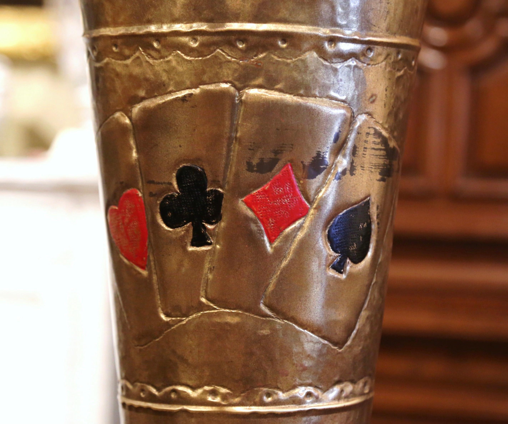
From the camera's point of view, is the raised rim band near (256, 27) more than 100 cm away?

no

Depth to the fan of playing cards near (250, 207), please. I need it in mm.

605

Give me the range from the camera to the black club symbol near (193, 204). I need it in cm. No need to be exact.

61

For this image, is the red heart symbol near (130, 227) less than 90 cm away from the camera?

yes

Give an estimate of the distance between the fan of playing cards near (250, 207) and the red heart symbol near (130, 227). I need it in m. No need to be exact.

0.08

